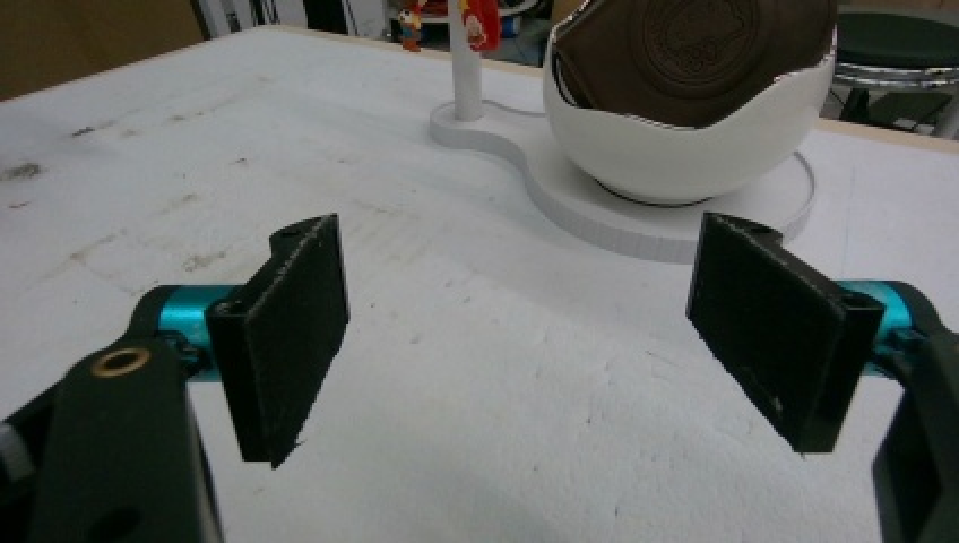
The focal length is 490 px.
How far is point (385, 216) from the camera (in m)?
0.287
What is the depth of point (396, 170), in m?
0.329
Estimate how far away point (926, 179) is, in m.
0.297
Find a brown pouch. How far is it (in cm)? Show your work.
Position in the image: (668, 62)
Opposite edges: (557, 63), (815, 63)
Size in the image = 815 - 557 = 258 px
True size ≈ 10.8 cm
Distance = focal length · true size / size in the image = 490 · 10.8 / 258 = 20.5 cm
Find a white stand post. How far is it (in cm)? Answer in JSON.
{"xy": [467, 62], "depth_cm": 33.1}
